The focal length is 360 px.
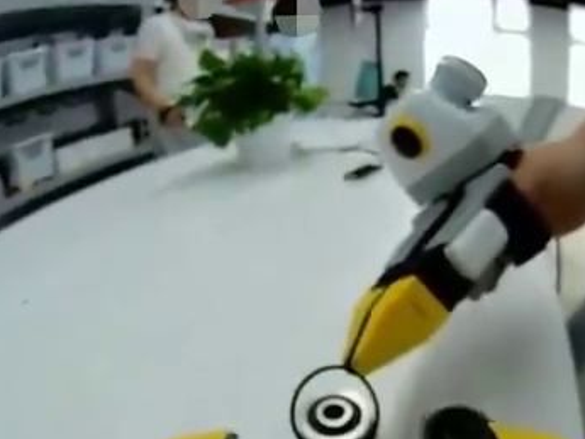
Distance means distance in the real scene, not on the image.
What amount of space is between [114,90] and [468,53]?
409.4 centimetres

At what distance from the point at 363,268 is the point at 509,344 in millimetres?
171

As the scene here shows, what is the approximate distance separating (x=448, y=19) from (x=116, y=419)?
5203mm

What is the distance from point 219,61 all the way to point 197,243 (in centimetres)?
54.7

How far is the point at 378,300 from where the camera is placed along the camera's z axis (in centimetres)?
16.4

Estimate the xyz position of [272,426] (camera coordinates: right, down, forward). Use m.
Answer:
(-0.016, 0.124, 0.193)

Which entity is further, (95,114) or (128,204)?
(95,114)

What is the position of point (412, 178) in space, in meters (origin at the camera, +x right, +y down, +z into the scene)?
(0.077, -0.028, 0.223)

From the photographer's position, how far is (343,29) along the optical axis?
4.411 metres

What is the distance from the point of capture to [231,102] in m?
0.799

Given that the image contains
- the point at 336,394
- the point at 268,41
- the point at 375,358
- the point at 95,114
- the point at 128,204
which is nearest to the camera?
the point at 375,358

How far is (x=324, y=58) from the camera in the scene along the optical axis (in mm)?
4632

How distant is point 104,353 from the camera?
27.6 centimetres

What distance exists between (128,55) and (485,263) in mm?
2562

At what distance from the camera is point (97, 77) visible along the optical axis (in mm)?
1941

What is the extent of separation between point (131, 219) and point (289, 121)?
0.454m

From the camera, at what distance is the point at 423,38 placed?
4.164m

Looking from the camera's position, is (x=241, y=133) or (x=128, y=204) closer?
(x=128, y=204)

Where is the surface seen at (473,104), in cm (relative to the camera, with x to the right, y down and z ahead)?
(10.8, -7.5, 19.5)

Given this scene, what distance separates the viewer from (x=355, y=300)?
0.311 metres

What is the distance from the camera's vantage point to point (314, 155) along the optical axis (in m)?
0.982

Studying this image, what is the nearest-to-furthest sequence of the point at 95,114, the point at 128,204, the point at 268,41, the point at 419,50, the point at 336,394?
the point at 336,394 < the point at 128,204 < the point at 95,114 < the point at 268,41 < the point at 419,50

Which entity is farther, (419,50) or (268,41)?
(419,50)
